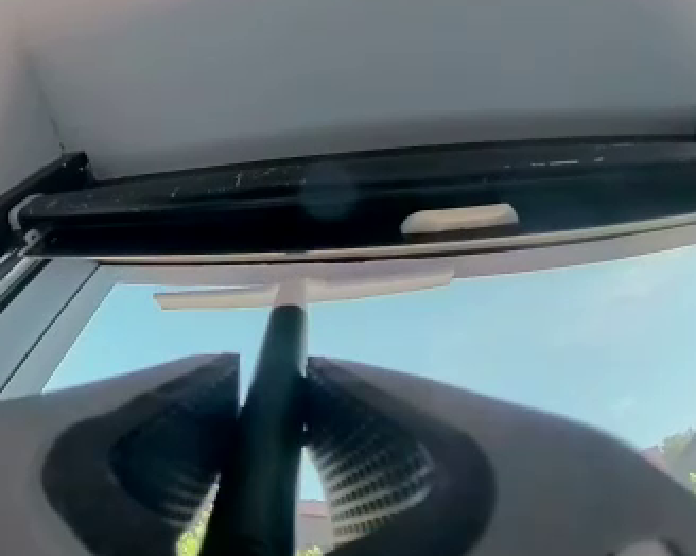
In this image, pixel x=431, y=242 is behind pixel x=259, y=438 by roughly eleven centimetres.
